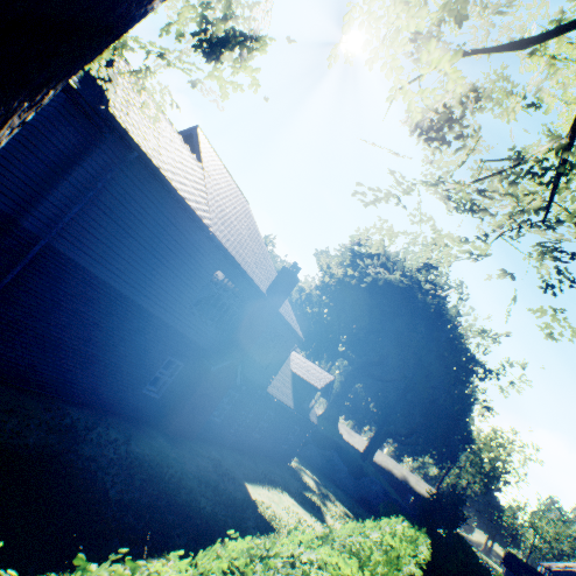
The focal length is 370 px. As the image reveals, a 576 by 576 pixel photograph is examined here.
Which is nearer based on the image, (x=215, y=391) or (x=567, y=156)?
(x=567, y=156)

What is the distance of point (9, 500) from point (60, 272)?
543 cm

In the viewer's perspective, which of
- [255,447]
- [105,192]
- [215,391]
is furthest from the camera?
[255,447]

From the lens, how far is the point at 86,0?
1378mm

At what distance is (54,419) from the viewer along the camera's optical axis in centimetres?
981

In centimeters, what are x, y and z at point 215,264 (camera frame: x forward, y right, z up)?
(1432, -279, 95)

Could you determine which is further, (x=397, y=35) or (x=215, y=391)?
(x=215, y=391)

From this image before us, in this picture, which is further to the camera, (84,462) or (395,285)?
(395,285)

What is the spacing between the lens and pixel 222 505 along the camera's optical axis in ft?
42.1

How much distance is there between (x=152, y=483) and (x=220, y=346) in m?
6.61

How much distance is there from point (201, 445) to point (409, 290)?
41968mm

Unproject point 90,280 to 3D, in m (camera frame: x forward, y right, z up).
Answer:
(10.77, -5.68, 0.24)

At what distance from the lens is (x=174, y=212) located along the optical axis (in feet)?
39.2

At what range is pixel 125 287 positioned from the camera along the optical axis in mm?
11748

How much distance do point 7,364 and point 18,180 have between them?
4828mm

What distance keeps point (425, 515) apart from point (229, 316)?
24699 mm

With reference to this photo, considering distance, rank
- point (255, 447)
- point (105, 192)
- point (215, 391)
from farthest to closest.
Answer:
point (255, 447) → point (215, 391) → point (105, 192)

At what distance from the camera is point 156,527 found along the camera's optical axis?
29.9ft

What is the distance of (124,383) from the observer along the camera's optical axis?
43.7 ft

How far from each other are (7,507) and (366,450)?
4051 centimetres

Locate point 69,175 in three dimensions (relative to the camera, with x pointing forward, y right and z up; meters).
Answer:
(9.31, -5.52, 2.86)

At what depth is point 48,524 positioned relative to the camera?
22.4 feet

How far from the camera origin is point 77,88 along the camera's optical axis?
8571mm
